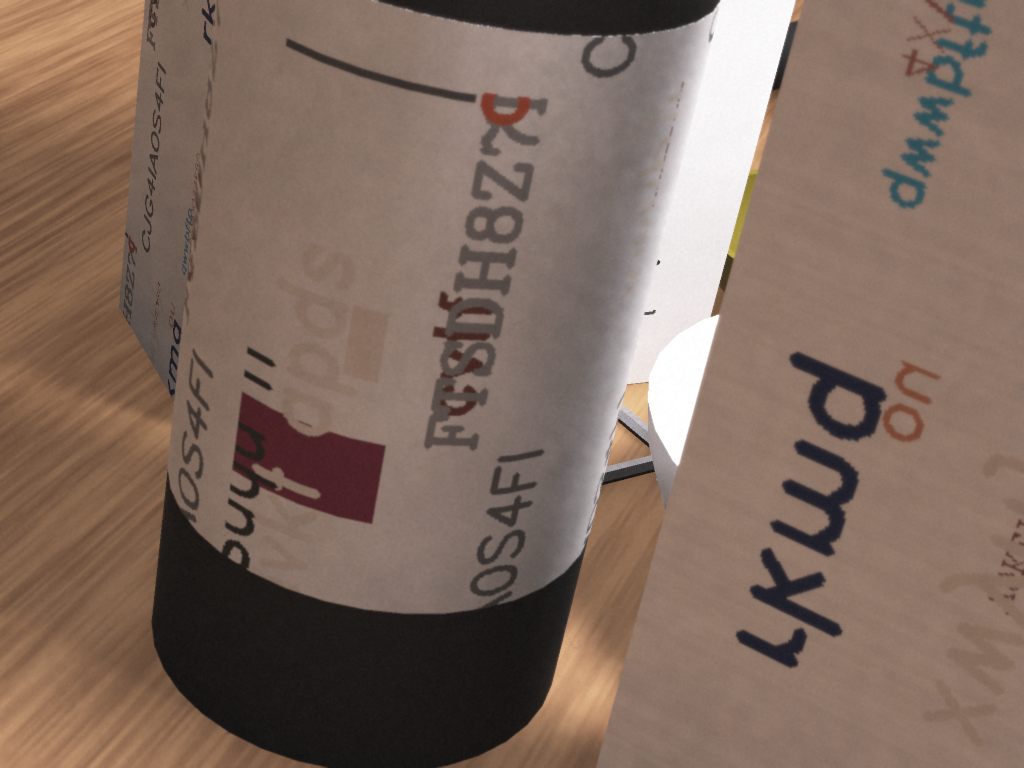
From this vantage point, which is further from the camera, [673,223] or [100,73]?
[100,73]

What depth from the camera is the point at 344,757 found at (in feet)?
1.18

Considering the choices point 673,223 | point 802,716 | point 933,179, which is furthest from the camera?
point 673,223

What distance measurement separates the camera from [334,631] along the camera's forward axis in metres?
0.34

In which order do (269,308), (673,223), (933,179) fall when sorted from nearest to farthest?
(933,179)
(269,308)
(673,223)

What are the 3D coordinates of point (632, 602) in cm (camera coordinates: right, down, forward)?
(2.8, 5.1, 42.7)

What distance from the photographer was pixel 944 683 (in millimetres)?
282

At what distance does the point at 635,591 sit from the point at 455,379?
0.13 m

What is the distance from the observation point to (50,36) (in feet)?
2.16

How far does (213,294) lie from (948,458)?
0.14 metres

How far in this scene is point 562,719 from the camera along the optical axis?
0.39 metres

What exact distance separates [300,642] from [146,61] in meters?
0.18

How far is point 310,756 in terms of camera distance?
35.9 cm

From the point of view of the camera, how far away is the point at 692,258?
500mm

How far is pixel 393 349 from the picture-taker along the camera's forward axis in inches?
12.33

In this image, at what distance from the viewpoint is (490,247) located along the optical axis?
0.999 ft

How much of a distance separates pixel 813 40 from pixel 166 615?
187 mm

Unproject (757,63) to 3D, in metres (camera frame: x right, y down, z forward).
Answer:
(0.064, -0.083, 0.474)

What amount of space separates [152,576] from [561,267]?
0.461 ft

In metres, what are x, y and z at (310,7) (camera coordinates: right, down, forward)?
(-0.032, -0.060, 0.291)

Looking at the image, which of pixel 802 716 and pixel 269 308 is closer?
pixel 802 716

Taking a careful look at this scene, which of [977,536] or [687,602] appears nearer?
[977,536]

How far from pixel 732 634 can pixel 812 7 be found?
10.4 centimetres
